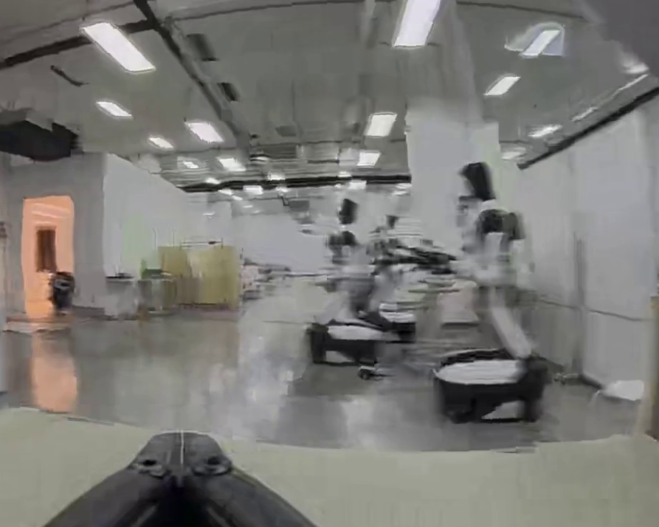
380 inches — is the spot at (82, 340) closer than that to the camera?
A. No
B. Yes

B.

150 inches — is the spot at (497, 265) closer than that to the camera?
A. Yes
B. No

A.

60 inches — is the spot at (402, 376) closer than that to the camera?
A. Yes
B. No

B.

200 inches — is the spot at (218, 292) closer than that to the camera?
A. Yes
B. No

B.

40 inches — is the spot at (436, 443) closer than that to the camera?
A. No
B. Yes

A.

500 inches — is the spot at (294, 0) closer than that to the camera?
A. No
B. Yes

B.

